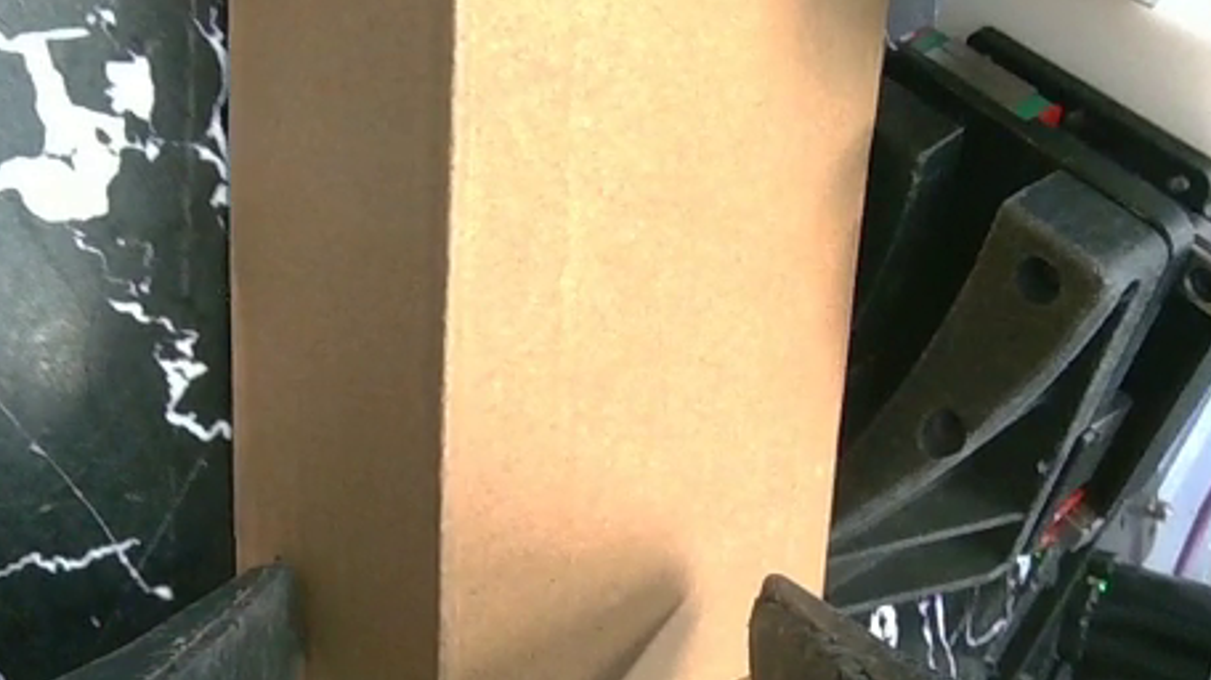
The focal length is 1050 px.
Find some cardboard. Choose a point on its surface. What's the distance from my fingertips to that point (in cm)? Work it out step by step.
Where the fingertips would meet: at (518, 596), depth: about 14.9 cm
Cardboard: at (559, 65), depth: about 11.8 cm
Ahead = object depth - fingertip depth = 11.8 - 14.9 = -3.1 cm
Right of the fingertips: about 0.5 cm
Down from the fingertips: about -6.4 cm
Distance = sqrt(ahead^2 + right^2 + down^2) = sqrt((-3.1)^2 + 0.5^2 + (-6.4)^2) = 7.1 cm
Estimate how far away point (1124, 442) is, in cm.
20.0
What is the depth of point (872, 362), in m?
0.20
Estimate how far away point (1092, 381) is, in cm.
16.7
